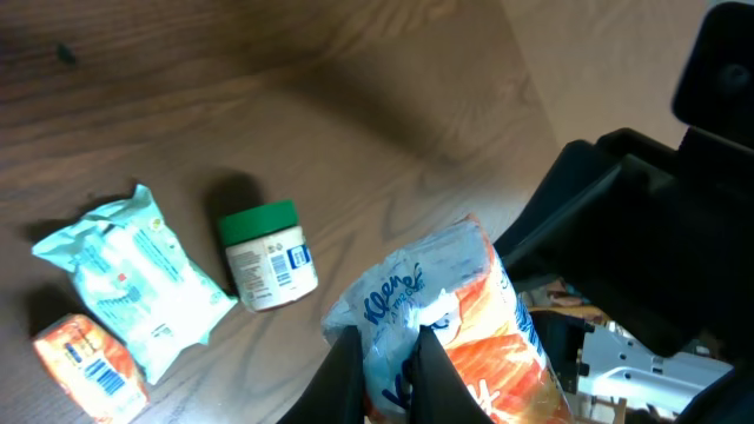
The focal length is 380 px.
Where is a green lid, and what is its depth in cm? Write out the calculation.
Position in the image: (255, 223)
Endpoints: (219, 233), (294, 211)
Size in pixels = √((294 − 219)² + (233 − 211)²) = 78 px
True size ≈ 6.5 cm
Depth = focal length × true size ÷ size in pixels = 380 × 6.5 ÷ 78 = 31.7 cm
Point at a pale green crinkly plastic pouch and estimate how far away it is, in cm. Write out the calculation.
Position in the image: (147, 292)
Endpoints: (85, 214), (189, 345)
Size in pixels = √((189 − 85)² + (345 − 214)²) = 167 px
True size ≈ 12.3 cm
Depth = focal length × true size ÷ size in pixels = 380 × 12.3 ÷ 167 = 28.0 cm
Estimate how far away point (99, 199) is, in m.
0.289
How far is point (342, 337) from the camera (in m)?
0.085
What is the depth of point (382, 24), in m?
0.534
